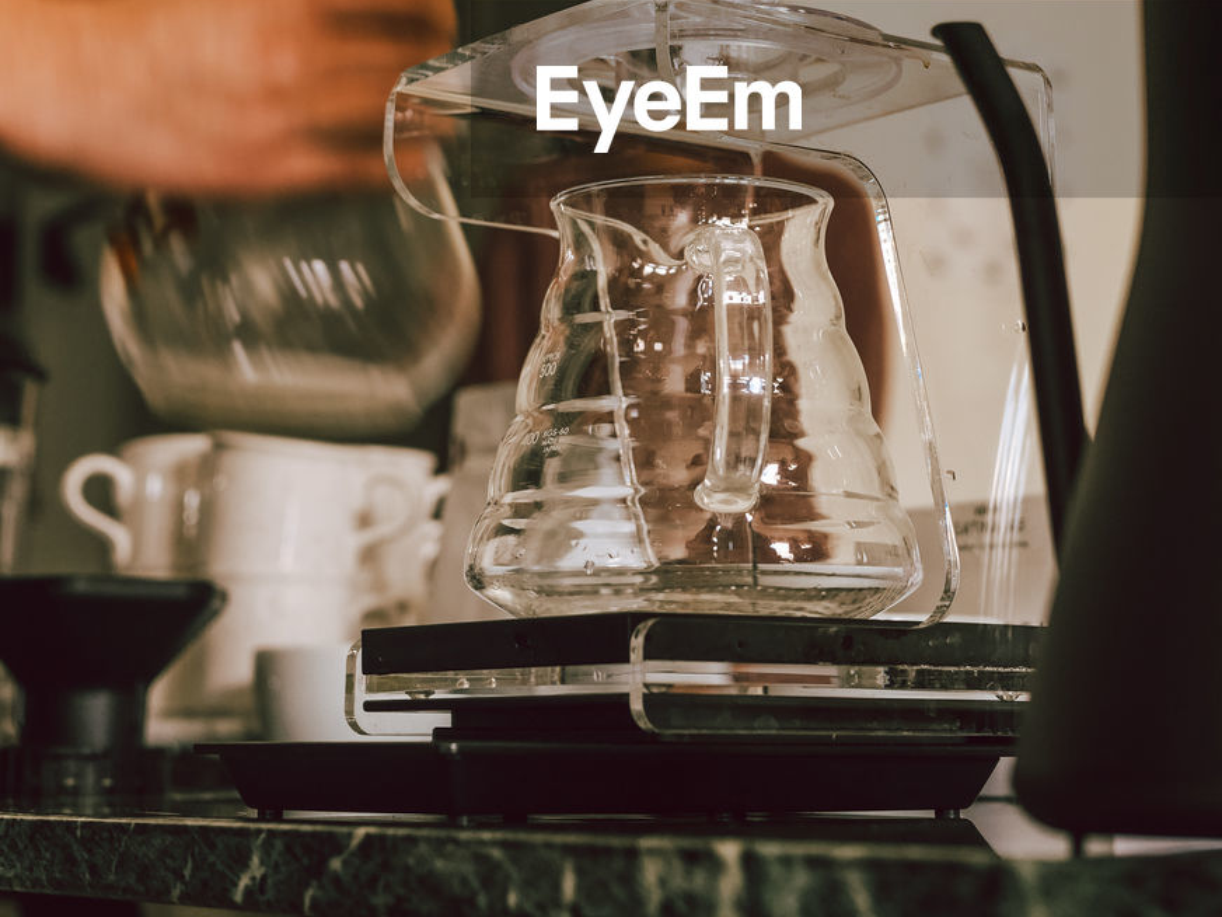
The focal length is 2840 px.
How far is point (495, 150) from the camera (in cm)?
70.5
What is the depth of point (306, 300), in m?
1.208
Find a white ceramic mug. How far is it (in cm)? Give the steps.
Position in the image: (299, 509)
Endpoints: (203, 509), (415, 508)
Span in the image = √((415 − 203)² + (509 − 508)²) = 212 px
True span ≈ 8.0 cm
Depth = focal length × true span / span in the image = 2840 × 8.0 / 212 = 107.2 cm
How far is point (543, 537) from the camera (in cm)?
61.1
